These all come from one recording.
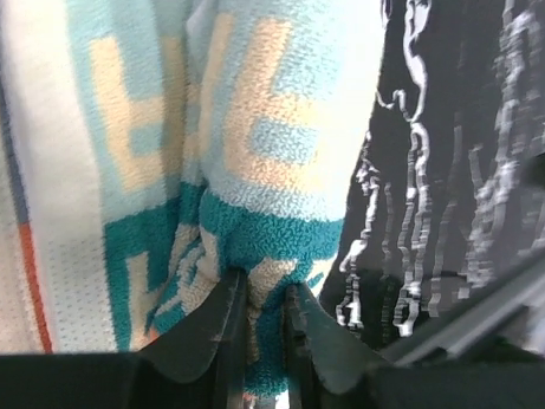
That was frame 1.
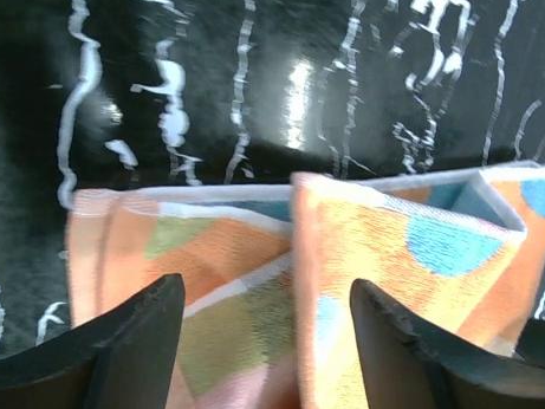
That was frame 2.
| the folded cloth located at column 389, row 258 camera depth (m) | 0.185 |
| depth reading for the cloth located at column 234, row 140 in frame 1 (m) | 0.126 |
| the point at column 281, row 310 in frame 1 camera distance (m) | 0.132 |
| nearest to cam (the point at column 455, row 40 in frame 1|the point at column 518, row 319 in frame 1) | point at column 455, row 40 in frame 1 |
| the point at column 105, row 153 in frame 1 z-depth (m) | 0.135 |
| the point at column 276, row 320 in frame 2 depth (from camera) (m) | 0.169 |
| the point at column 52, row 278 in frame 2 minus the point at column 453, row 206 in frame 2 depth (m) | -0.067 |
